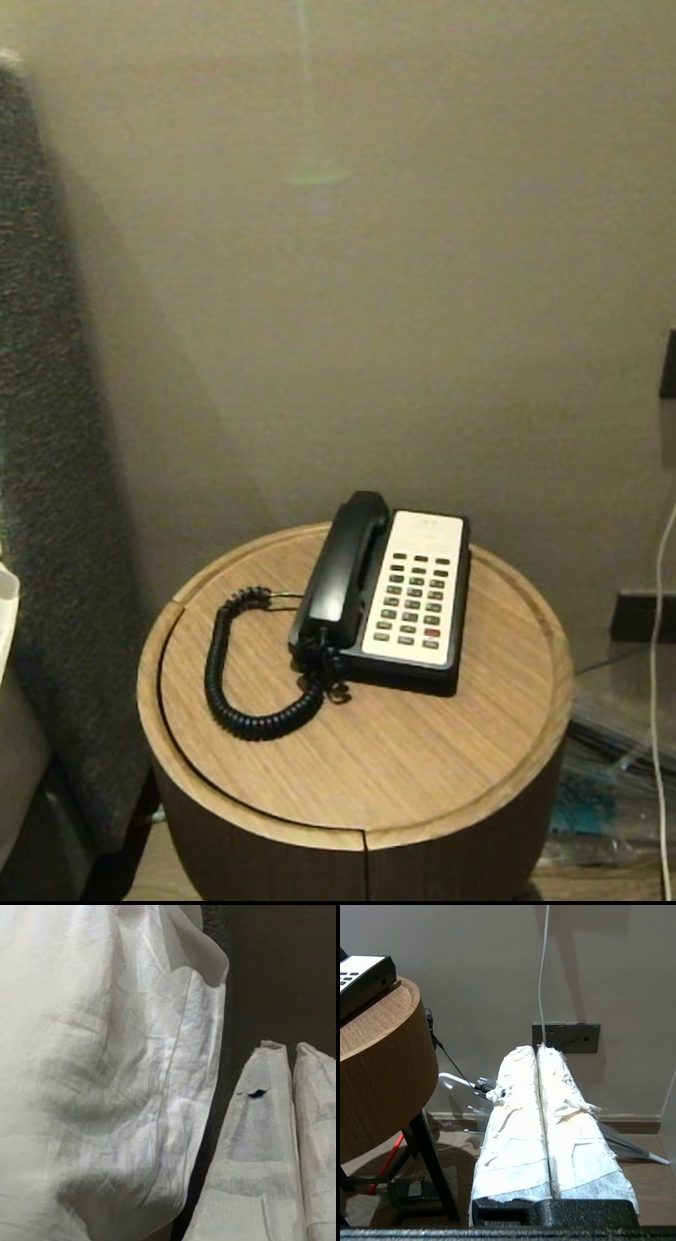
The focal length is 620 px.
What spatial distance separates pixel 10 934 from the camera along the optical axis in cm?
42.7

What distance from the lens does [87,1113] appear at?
1.184 feet

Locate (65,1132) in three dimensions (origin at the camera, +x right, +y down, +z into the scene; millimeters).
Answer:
(-53, 32, 336)

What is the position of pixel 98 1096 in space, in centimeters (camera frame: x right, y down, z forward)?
(-4.0, 1.4, 37.5)

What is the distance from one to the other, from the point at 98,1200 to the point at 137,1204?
0.039 metres

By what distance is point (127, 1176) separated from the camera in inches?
14.11

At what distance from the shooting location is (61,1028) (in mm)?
371

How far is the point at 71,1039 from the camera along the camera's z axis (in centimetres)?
37.0

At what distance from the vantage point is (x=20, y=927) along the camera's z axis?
1.429 feet

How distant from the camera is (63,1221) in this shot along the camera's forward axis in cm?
30.6

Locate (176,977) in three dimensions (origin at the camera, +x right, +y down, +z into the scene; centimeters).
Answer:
(0.8, -7.2, 47.7)

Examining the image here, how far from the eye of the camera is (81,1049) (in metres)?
0.370

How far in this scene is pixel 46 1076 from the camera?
0.342 metres
